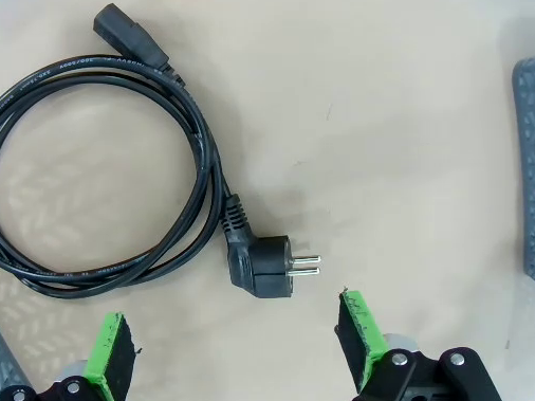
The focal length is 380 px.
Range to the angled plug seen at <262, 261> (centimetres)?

21.1 cm

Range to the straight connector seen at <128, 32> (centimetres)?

18.2 cm

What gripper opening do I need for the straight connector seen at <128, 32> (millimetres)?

16 mm

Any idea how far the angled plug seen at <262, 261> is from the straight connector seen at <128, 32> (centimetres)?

14.4 cm

